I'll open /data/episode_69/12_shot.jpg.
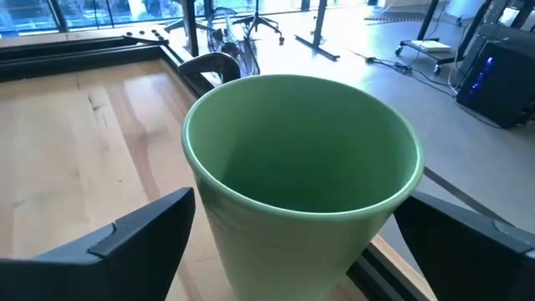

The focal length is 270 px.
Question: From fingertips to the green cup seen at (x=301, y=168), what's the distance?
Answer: ~0.030 meters

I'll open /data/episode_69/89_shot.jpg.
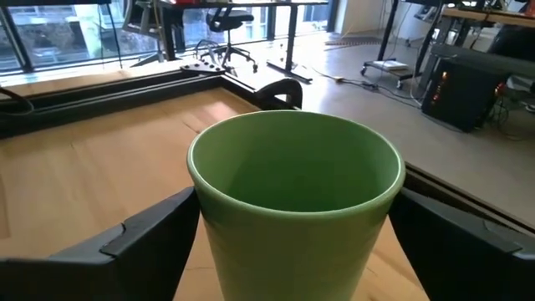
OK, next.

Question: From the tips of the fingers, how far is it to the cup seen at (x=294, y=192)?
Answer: ~0.040 meters

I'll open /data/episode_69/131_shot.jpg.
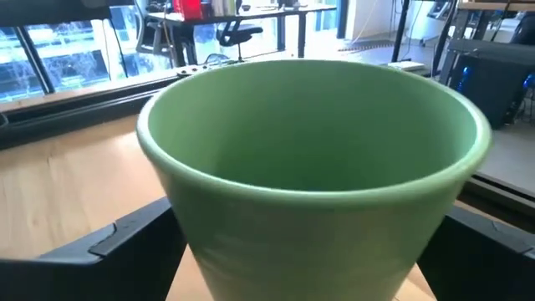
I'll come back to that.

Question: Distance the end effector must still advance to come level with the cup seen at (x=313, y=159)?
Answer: ~0.022 meters

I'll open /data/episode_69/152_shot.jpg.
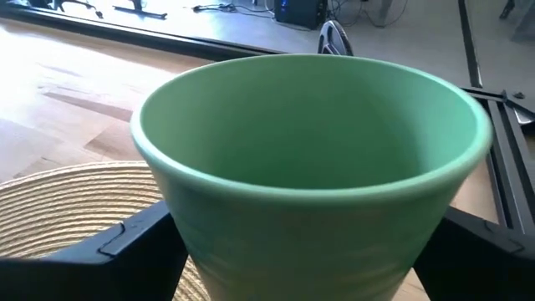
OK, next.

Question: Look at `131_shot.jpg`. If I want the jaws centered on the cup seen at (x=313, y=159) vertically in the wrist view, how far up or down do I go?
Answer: up 0.007 meters

